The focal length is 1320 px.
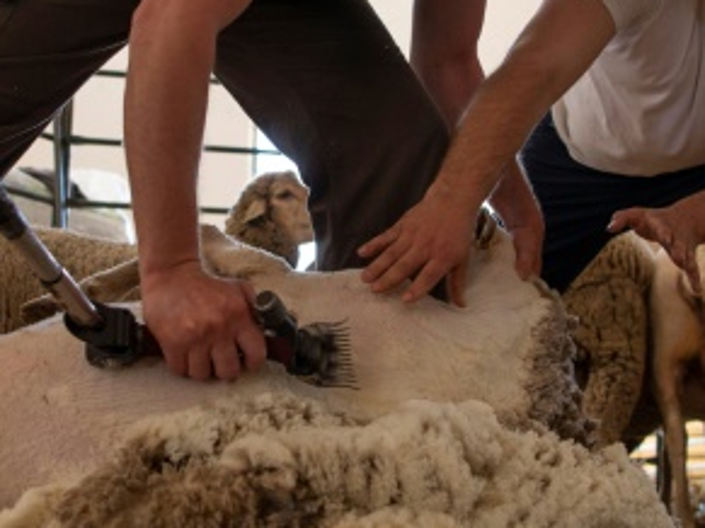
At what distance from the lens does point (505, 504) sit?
1.84 metres

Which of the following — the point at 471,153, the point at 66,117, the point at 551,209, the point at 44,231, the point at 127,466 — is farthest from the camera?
the point at 66,117

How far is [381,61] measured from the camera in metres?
2.38

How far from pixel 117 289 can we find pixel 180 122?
637mm

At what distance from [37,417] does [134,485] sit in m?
0.29

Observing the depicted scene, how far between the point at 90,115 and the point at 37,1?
7.81 metres

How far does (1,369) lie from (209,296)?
38cm

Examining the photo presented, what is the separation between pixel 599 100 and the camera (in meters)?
3.01

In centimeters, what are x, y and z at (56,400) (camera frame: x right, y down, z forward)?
(-44, 20, 199)

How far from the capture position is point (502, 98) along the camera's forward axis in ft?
7.53

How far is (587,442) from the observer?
7.18 ft

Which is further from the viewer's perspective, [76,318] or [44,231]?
[44,231]

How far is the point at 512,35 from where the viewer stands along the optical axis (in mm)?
10366

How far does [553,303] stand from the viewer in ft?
7.38

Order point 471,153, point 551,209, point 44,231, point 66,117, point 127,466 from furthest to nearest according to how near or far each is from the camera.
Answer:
1. point 66,117
2. point 44,231
3. point 551,209
4. point 471,153
5. point 127,466

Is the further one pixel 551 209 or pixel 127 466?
pixel 551 209

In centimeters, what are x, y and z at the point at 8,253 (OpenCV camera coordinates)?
(-113, -4, 436)

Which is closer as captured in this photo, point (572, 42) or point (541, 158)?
point (572, 42)

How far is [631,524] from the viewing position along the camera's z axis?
195cm

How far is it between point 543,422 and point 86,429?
2.32 feet

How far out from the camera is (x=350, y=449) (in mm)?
1792

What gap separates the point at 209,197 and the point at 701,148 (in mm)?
7151

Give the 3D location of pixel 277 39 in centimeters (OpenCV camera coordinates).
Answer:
(-14, -41, 239)
